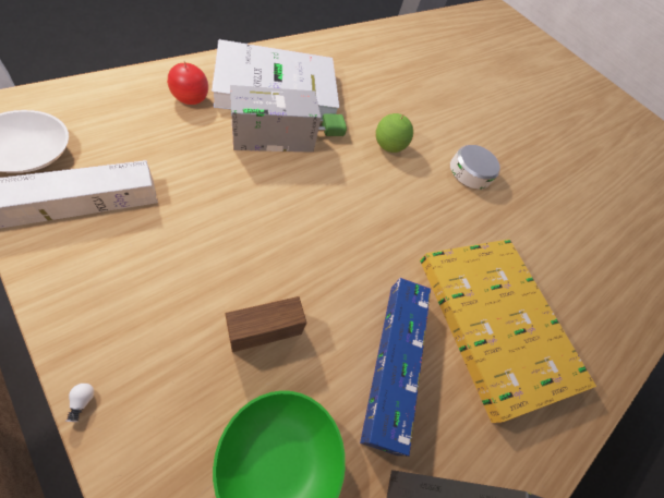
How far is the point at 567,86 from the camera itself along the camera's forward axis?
3.003 ft

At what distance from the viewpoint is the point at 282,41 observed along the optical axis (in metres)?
0.741

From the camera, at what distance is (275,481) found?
0.346 meters

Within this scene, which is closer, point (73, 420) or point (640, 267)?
point (73, 420)

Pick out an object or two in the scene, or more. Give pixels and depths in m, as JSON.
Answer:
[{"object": "box", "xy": [274, 119], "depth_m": 0.521}, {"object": "book", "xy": [273, 73], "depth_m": 0.629}, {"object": "plug", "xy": [333, 124], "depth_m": 0.608}]

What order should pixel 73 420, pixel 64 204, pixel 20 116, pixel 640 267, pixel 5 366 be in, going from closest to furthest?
1. pixel 73 420
2. pixel 64 204
3. pixel 20 116
4. pixel 640 267
5. pixel 5 366

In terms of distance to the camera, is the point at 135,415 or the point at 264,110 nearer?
the point at 135,415

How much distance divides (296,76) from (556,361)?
627mm

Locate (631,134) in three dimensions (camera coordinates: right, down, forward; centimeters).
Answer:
(74.6, -28.5, 86.2)

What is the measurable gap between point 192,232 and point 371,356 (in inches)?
11.59

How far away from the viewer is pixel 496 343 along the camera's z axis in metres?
0.460

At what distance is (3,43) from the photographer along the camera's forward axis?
4.585ft

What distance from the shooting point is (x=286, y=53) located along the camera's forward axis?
2.189ft

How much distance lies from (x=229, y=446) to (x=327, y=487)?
10.7 centimetres

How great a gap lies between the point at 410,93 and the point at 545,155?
0.319 metres

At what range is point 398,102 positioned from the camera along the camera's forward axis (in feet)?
2.365

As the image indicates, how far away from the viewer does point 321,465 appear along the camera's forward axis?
0.356 meters

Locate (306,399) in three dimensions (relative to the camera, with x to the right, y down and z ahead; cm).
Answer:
(-2.7, 16.1, 36.4)
